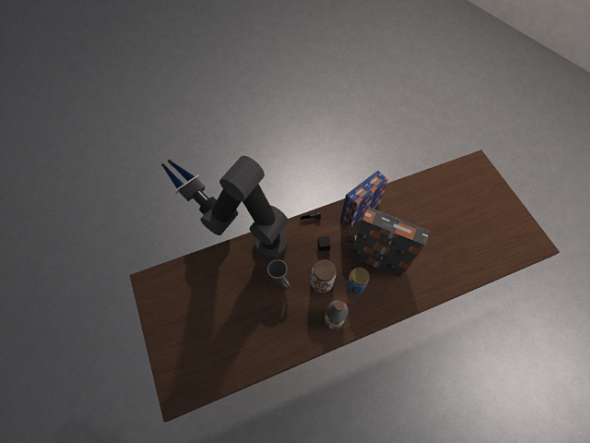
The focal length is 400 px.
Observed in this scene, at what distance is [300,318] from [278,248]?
10.59 inches

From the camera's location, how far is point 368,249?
1416mm

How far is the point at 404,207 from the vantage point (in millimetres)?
1634

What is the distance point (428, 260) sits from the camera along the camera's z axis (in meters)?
1.53

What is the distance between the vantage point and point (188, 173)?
152.3 cm

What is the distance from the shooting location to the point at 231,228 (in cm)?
236.6

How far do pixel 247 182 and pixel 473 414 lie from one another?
161.9 cm

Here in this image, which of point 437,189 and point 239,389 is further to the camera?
point 437,189

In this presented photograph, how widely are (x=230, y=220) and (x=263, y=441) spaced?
1.10 m

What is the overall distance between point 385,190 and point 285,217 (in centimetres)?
51.1

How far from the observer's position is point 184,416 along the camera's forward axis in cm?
190.7

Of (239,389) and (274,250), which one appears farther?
(274,250)

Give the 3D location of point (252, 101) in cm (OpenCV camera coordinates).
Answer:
(-30.2, -84.9, 282.6)

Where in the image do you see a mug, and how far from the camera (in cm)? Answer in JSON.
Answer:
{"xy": [277, 271], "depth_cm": 149.7}

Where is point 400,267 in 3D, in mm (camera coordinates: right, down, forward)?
(374, 162, 1420)

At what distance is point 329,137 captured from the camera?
105.62 inches

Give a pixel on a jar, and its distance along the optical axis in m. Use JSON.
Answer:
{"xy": [323, 276], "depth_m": 1.357}

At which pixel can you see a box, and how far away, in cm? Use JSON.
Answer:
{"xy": [363, 198], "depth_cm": 142.8}

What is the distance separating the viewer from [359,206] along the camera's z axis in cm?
146.0
